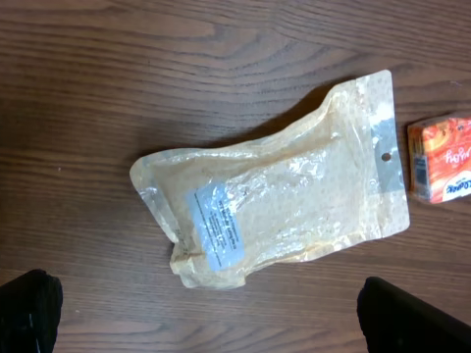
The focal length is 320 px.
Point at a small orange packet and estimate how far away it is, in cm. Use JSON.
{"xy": [444, 136], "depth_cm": 28.0}
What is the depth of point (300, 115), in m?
0.287
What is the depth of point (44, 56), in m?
0.251
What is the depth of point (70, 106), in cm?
26.2
